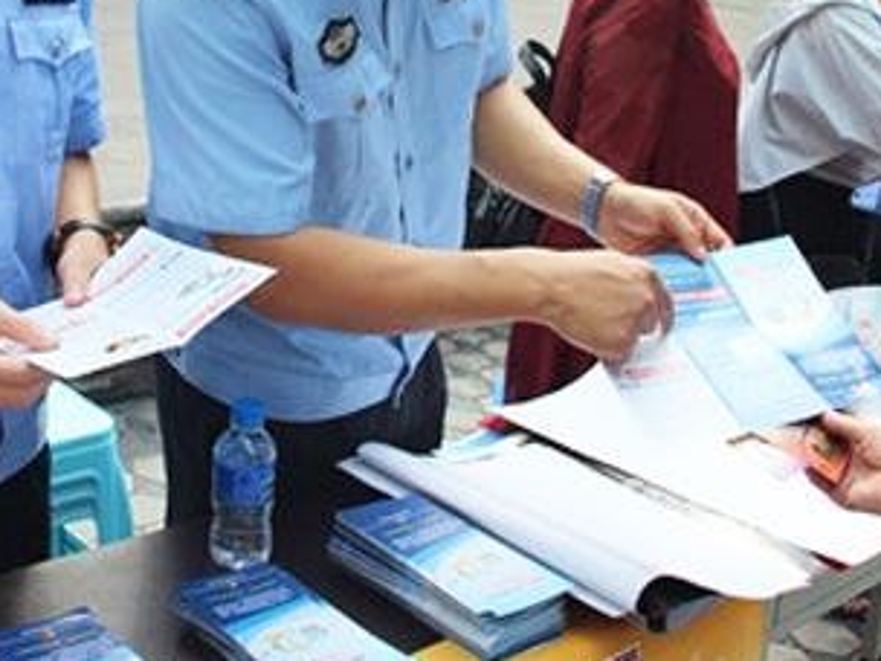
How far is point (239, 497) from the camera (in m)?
1.365
